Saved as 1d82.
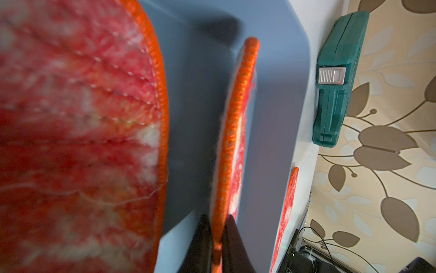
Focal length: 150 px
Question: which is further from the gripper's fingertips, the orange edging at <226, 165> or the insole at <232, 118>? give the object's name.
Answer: the insole

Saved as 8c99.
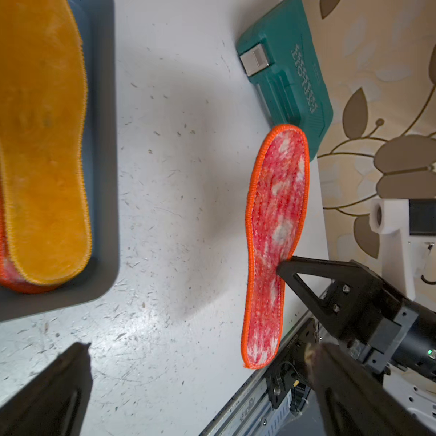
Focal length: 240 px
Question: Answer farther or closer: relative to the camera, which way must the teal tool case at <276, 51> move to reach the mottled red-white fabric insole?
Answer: closer

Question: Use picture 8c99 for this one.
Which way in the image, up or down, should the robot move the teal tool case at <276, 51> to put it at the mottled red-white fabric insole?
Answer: down

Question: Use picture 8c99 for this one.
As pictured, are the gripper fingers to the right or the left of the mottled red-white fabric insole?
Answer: left

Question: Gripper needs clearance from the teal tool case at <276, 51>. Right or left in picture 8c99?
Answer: left

